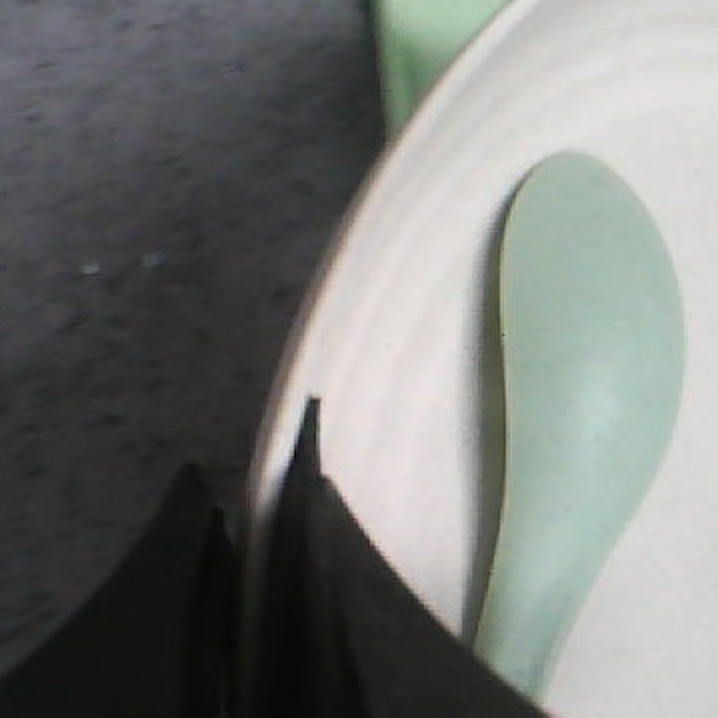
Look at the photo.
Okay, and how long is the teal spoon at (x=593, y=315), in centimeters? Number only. 8.4
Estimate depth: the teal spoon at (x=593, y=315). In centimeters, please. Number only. 17.6
